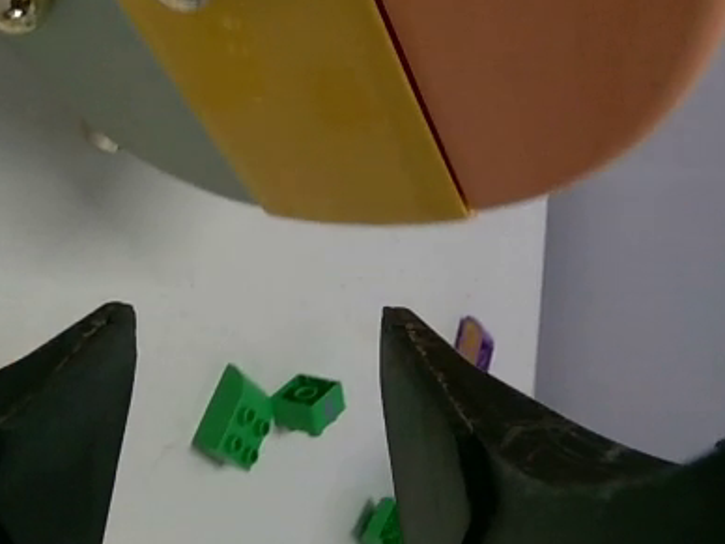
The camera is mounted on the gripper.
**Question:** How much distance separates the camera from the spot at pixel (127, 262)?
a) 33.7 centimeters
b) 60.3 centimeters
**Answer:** a

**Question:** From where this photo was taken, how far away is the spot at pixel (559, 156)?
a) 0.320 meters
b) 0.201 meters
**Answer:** b

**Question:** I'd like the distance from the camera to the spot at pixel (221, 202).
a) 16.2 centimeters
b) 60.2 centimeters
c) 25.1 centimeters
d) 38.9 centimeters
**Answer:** d

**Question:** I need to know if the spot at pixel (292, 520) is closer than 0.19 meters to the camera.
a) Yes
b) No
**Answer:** b

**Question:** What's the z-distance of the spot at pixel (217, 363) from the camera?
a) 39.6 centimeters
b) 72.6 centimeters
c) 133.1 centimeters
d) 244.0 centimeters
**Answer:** a

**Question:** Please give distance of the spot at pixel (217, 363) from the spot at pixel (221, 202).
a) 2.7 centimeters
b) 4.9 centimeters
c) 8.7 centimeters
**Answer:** c

